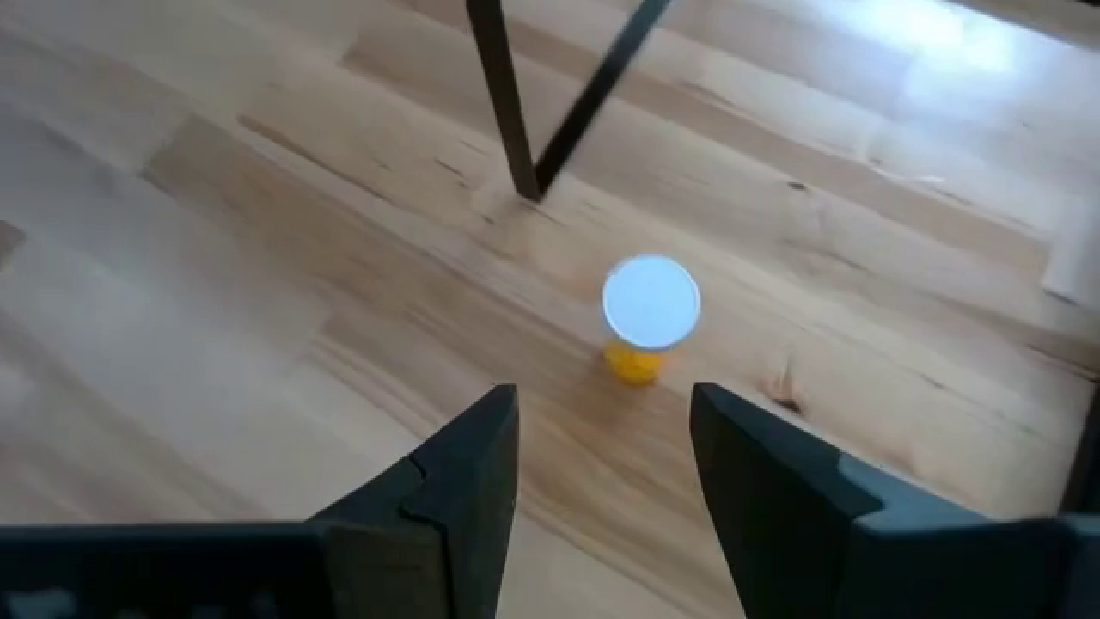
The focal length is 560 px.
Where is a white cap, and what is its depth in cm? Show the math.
Position in the image: (650, 291)
Endpoints: (604, 302), (700, 302)
Size in the image = 700 - 604 = 96 px
Real size ≈ 2.6 cm
Distance from the camera = focal length * real size / size in the image = 560 * 2.6 / 96 = 15.2 cm
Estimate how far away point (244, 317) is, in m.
0.221
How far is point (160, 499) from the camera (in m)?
0.200
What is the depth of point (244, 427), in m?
0.208
